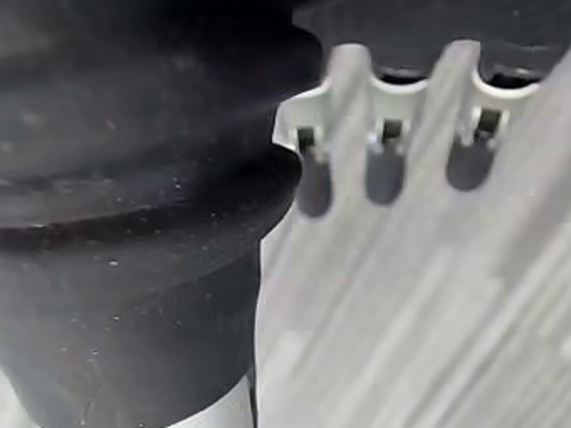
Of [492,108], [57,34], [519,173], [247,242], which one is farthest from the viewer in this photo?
[519,173]

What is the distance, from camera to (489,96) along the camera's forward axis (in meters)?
0.16

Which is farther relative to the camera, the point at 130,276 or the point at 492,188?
the point at 492,188

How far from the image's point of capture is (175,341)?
0.08 m

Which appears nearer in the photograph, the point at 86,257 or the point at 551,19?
the point at 86,257

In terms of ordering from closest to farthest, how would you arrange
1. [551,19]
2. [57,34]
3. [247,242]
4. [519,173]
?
[57,34] → [247,242] → [551,19] → [519,173]

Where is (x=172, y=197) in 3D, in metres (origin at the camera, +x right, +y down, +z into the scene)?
(-0.014, -0.002, 0.067)

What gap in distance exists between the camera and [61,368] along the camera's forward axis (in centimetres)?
7.7

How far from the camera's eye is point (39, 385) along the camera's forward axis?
80mm

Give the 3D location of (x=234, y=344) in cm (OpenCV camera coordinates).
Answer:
(-0.8, 2.2, 8.6)

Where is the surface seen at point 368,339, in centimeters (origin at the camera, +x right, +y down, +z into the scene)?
(10.5, 15.9, 61.8)

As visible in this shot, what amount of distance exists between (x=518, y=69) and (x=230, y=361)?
3.71 inches

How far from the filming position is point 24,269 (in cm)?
6.6

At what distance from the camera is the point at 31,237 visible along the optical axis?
0.07 m

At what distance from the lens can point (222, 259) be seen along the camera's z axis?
0.237ft

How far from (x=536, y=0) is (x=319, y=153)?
0.08m

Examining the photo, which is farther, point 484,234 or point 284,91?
point 484,234

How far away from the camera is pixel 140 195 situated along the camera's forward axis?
0.215ft

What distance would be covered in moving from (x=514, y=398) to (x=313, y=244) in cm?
30.5

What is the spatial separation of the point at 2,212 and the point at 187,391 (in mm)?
38

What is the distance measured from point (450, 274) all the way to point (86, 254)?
54.2 cm

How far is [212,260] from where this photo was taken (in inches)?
2.80

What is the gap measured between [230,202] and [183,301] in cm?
1.7
